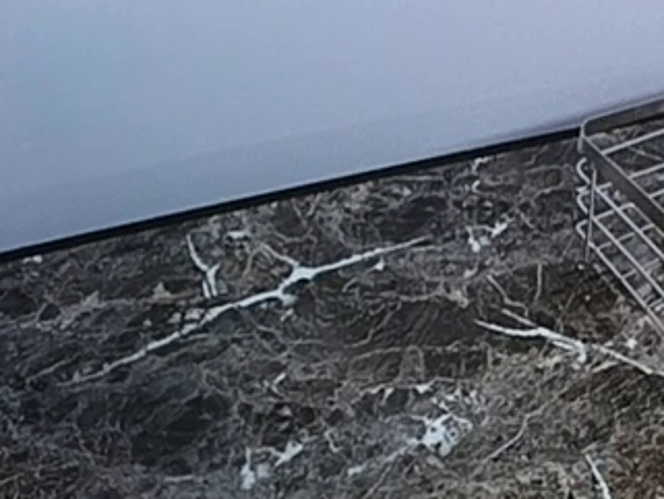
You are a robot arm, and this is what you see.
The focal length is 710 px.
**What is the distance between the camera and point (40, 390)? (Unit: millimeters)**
447 millimeters

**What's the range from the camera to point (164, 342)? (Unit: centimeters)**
48 centimeters

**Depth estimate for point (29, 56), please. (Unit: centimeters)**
47 centimeters

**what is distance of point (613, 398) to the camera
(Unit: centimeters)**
44 centimeters

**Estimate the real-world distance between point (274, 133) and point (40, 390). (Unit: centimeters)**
28 centimeters

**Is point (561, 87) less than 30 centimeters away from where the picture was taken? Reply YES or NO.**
NO

